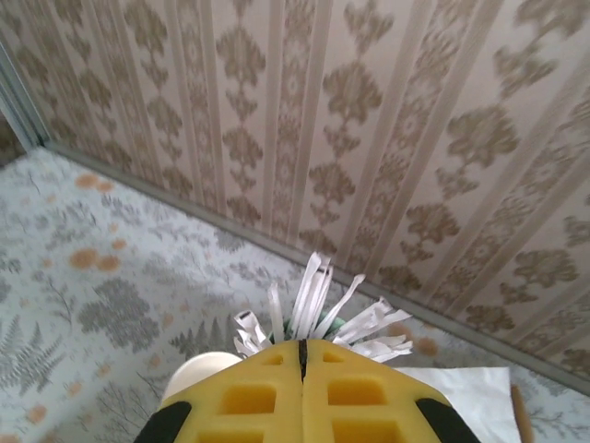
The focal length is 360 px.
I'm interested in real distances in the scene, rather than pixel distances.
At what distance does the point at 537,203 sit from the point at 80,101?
0.716 m

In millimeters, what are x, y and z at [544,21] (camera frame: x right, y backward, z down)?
(195, -282, -158)

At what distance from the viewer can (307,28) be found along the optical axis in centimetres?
36.8

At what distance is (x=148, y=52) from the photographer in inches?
19.07

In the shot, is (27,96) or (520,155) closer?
(520,155)

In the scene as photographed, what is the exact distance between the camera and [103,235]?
0.595 m

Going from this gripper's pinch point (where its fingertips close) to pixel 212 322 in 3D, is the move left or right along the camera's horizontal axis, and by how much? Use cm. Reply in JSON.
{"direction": "left", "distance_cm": 12.3}

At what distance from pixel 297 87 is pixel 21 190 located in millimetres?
552

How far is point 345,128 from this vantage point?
0.429 metres

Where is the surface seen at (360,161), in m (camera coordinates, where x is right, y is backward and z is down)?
(0.079, -0.451, -0.074)

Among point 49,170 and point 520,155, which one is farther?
point 49,170

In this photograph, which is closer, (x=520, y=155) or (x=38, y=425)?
(x=520, y=155)

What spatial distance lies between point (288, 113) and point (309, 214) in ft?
0.554

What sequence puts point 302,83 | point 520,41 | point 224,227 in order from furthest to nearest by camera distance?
point 224,227 → point 302,83 → point 520,41

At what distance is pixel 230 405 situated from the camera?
7.0 centimetres

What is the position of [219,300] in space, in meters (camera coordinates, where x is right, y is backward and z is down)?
(-0.117, -0.539, 0.119)

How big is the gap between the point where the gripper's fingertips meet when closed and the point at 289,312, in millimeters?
456

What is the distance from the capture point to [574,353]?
50.6 cm

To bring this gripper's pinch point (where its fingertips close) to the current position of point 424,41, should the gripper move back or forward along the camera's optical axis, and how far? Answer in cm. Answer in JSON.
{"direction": "forward", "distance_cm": 23.5}

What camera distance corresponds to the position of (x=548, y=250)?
1.362 ft

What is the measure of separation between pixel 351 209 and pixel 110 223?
410 millimetres

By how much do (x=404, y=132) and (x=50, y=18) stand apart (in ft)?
1.766

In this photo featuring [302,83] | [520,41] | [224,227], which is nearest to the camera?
[520,41]

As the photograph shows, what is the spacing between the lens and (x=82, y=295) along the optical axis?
1.716 feet

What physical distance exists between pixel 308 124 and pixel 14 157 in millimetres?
675

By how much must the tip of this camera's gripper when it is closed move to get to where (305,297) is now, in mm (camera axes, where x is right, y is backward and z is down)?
(6, -247, 36)

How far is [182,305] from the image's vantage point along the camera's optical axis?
0.528 metres
